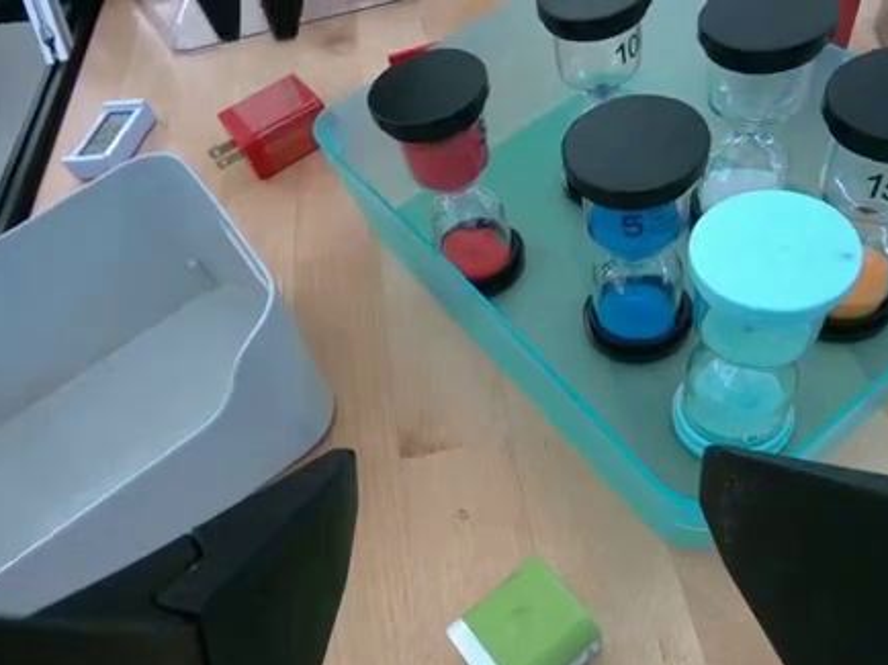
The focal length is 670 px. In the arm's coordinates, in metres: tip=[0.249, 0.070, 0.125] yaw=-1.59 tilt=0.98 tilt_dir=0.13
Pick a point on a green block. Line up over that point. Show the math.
Green block: at (520, 639)
Spot straight below the gripper: (593, 634)
Gap right in the image ≈ -0.022 m
Gap up in the image ≈ -0.001 m
Image right, in the arm's axes = (cos(yaw), sin(yaw)) = (cos(-1.59), sin(-1.59)) = (-0.019, -1.000)
Image up, in the arm's axes = (-sin(yaw), cos(yaw)) = (1.000, -0.019)
Move = gap right · image right + gap up · image up = -0.022 · (-0.019, -1.000) + (-0.001) · (1.000, -0.019) = (-0.001, 0.022) m
New position = tip + move = (0.249, 0.070) + (-0.001, 0.022) = (0.248, 0.092) m
Distance to move = √((-0.001)² + 0.022²) = 0.022 m
Lined up already (within 0.02 m)? 0.022 ≥ 0.02, so no
